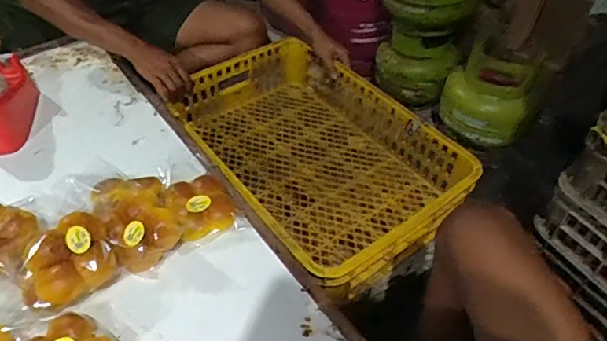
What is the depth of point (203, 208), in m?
0.776
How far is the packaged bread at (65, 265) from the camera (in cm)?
67.5
